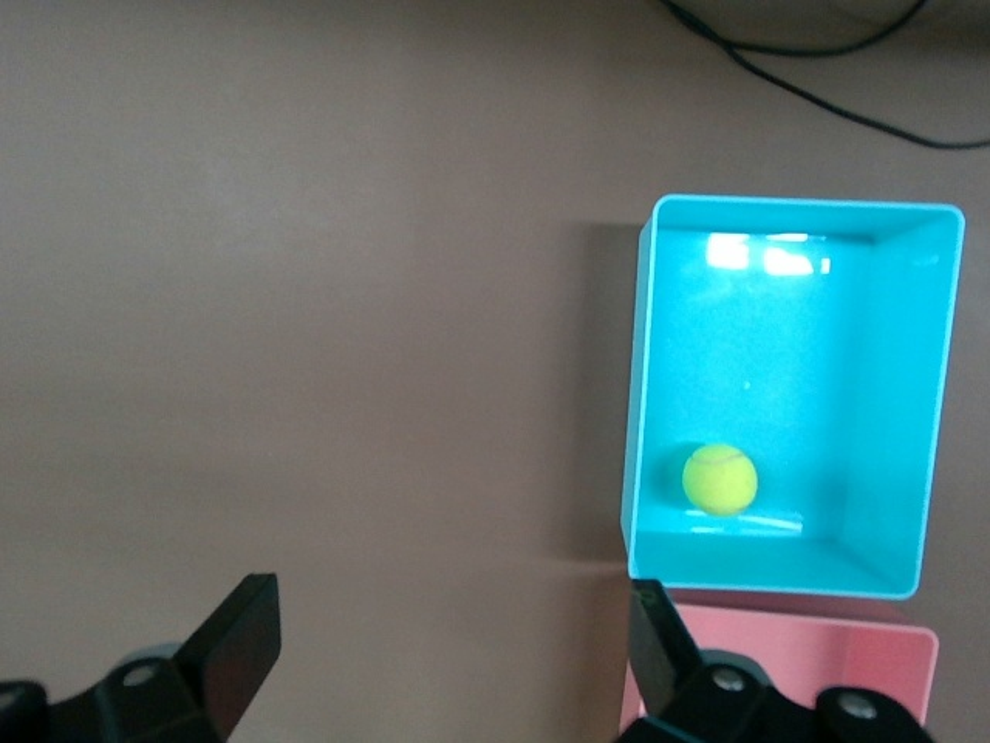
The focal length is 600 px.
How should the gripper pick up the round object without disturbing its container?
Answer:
The gripper should descend from above with its fingers open, close gently around the sides of the ball, and lift it straight up clear of the container walls.
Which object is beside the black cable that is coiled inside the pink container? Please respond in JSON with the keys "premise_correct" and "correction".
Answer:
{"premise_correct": false, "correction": "The black cable is not inside the pink container; it lies on the surface near the top right of the image."}
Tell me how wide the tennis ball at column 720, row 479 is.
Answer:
around 2.5 inches
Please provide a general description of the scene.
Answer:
The image shows a plain greyish-brown surface with an open blue bin on the right, which holds a yellow-green tennis ball, and a pink bin partly visible below it. A black cable runs across the upper right corner. Two black gripper fingers extend into view from the bottom edge.
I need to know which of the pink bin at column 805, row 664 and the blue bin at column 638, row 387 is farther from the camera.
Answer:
the pink bin
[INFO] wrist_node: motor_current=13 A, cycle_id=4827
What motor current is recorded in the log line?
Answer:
The recorded motor current is 13 A.
